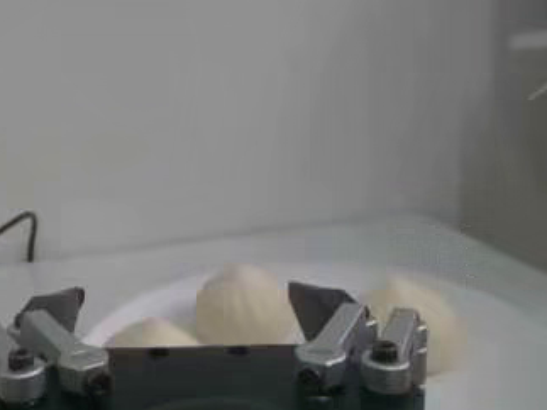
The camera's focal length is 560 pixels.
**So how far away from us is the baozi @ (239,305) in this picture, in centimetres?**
approx. 46.2 centimetres

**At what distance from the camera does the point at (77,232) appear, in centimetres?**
approx. 67.8 centimetres

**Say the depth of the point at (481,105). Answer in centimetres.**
approx. 81.9 centimetres

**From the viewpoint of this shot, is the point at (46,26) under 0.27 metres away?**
no

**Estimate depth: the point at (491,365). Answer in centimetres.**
approx. 42.0 centimetres

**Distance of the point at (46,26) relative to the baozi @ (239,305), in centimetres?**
approx. 41.2 centimetres

